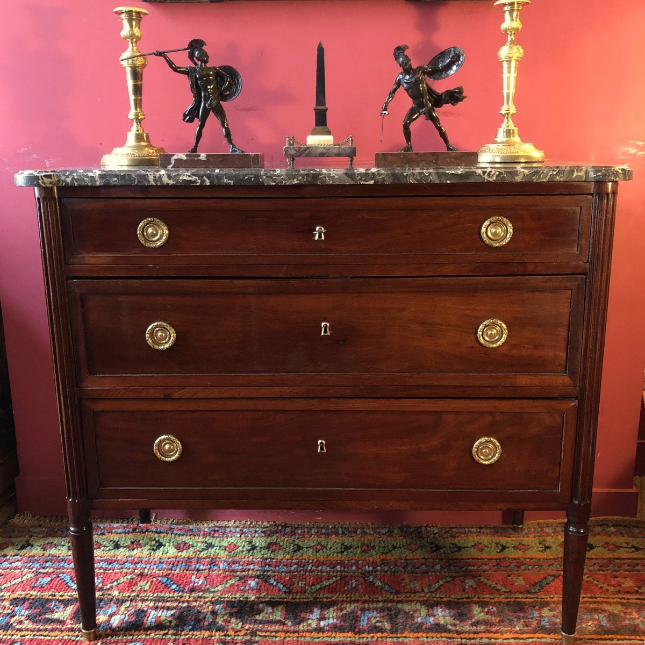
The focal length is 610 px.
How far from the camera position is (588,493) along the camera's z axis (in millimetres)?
1332

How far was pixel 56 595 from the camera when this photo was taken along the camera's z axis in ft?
5.23

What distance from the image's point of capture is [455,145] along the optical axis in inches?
70.1

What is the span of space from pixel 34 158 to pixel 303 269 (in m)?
1.05

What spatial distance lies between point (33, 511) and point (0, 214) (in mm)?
955

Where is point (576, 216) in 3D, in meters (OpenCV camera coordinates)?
(0.50, -0.21, 1.21)

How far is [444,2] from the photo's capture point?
1.69m

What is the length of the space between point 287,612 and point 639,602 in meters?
0.90

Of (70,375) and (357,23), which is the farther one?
(357,23)

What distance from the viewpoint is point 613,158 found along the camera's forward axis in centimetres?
175

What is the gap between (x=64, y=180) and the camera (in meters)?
1.20

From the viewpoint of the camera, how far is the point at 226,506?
1.36 meters

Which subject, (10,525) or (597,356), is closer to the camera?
(597,356)

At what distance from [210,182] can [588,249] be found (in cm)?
76

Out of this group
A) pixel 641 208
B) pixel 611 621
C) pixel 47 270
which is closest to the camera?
pixel 47 270

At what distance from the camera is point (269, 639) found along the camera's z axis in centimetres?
144

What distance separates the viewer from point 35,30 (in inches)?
68.0

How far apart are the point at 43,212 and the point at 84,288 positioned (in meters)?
0.17

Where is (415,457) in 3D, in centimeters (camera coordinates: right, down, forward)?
(20, 29, 134)

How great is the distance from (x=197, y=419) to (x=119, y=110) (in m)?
0.99

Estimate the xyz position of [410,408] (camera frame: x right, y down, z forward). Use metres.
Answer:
(0.19, 0.18, 1.31)

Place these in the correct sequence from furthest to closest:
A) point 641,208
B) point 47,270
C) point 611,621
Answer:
point 641,208 → point 611,621 → point 47,270
